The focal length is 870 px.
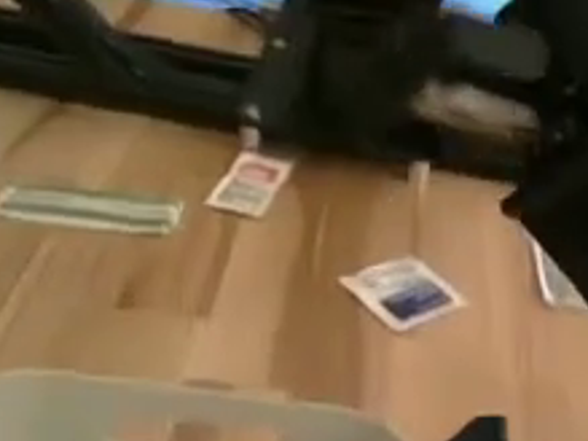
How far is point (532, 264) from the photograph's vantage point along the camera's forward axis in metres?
0.50

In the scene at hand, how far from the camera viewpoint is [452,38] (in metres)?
0.23

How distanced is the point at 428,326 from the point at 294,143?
0.18m

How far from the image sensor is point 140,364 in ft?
1.35

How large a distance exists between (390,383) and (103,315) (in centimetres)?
13.5

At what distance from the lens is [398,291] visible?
469 millimetres

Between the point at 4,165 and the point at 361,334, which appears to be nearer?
the point at 361,334

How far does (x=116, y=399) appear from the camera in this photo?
29.3cm

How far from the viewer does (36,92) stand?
0.60 meters

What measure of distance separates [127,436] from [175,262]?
11.9cm

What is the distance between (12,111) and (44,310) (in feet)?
0.60

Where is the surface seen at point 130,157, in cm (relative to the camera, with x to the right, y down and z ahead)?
(-9.0, -3.5, 55.2)

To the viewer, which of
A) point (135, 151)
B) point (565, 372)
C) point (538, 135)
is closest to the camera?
point (538, 135)

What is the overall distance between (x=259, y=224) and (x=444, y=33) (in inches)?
11.43

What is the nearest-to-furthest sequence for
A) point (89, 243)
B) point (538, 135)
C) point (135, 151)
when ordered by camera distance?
point (538, 135), point (89, 243), point (135, 151)

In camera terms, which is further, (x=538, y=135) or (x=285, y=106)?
(x=285, y=106)

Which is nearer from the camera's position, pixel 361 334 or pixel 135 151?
pixel 361 334

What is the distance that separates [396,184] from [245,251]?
0.400 feet

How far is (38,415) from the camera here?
0.969 feet

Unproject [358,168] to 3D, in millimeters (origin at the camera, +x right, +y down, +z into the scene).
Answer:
(43, -33, 571)

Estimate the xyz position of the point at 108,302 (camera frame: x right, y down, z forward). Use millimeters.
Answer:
(-83, 40, 445)

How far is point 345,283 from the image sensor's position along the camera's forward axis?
47.2 cm

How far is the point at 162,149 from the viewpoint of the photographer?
56.1cm
